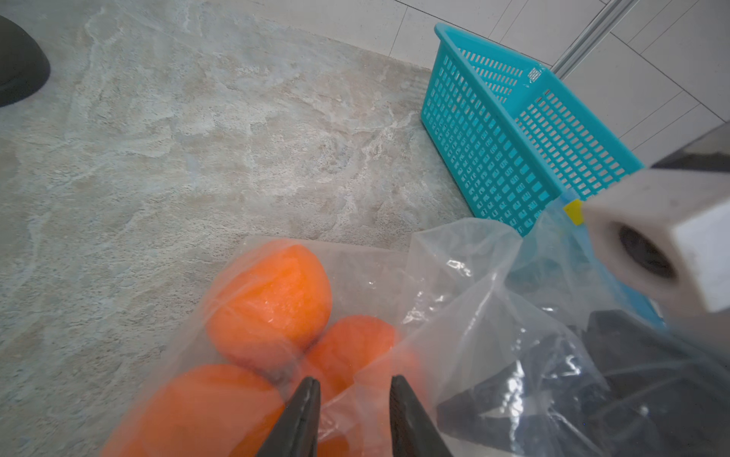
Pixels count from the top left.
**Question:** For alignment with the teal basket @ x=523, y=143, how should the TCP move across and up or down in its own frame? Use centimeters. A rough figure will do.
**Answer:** right by 16 centimetres; up by 6 centimetres

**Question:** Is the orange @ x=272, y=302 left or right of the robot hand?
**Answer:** left

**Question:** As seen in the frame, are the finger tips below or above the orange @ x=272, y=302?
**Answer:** below

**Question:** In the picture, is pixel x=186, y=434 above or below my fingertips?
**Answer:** below

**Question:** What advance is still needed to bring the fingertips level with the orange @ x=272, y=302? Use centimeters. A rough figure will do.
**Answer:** 5 centimetres

